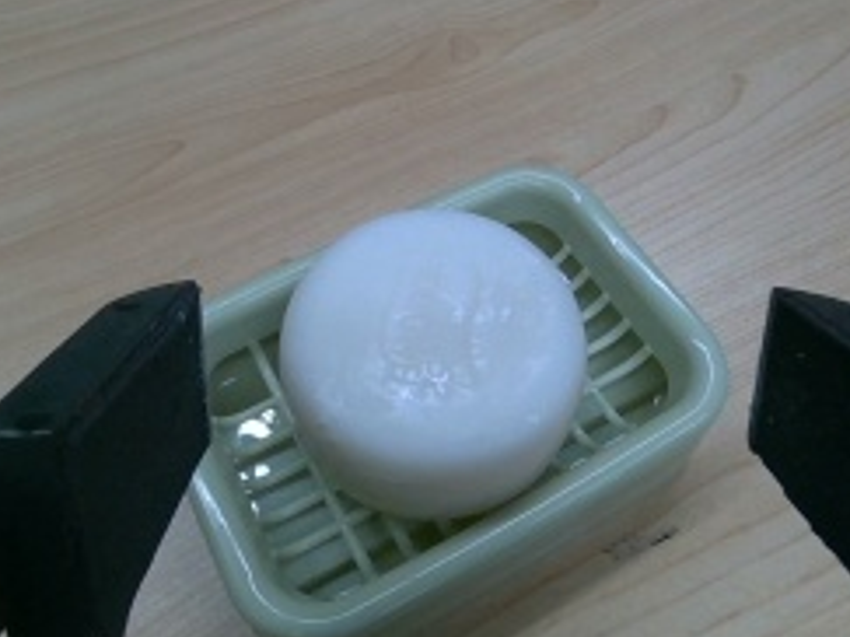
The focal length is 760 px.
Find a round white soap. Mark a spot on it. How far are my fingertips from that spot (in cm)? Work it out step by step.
Where the fingertips would meet: at (471, 338), depth: about 11.4 cm
Round white soap: at (435, 355), depth: about 15.2 cm
Ahead = object depth - fingertip depth = 15.2 - 11.4 = 3.8 cm
Right of the fingertips: about -0.4 cm
Down from the fingertips: about 0.6 cm
Distance = sqrt(ahead^2 + right^2 + down^2) = sqrt(3.8^2 + (-0.4)^2 + 0.6^2) = 3.9 cm
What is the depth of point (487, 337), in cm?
15.5
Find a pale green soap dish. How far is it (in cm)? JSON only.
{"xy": [662, 393], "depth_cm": 18.5}
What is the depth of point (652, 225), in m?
0.234
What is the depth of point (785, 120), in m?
0.257
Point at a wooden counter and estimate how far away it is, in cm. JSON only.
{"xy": [15, 131], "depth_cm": 25.4}
